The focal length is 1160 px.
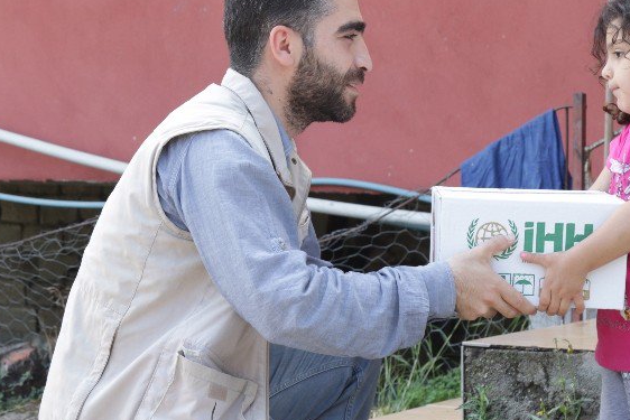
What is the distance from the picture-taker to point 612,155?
2.49 meters

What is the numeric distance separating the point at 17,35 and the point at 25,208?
1361 mm

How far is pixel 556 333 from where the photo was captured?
3602mm

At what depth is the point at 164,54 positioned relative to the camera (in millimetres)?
5914

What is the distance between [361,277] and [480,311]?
0.23 metres

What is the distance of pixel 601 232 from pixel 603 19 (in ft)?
1.70

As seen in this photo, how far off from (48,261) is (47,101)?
4.36 ft

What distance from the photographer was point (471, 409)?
343cm

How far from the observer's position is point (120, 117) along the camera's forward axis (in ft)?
19.9

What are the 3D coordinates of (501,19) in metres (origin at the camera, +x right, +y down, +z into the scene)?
(0.82, -0.84, 5.09)

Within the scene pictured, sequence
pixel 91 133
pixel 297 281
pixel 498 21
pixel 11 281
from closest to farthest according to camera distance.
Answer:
pixel 297 281, pixel 498 21, pixel 91 133, pixel 11 281

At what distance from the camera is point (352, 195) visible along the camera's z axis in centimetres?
562

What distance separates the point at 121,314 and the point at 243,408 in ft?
0.96

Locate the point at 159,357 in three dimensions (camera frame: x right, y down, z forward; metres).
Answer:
(-0.29, 0.28, 2.18)

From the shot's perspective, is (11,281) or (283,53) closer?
(283,53)

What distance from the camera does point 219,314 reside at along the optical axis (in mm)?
2189

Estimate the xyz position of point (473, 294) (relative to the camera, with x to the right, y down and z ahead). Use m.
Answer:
(0.29, 0.16, 2.13)

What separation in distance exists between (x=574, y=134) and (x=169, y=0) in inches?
95.7

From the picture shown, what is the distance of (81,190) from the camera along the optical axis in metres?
7.00

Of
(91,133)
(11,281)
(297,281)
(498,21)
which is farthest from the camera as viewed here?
(11,281)

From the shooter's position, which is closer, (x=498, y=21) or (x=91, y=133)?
(x=498, y=21)

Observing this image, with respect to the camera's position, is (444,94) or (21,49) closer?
(444,94)

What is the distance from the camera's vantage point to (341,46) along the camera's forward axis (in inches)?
92.7
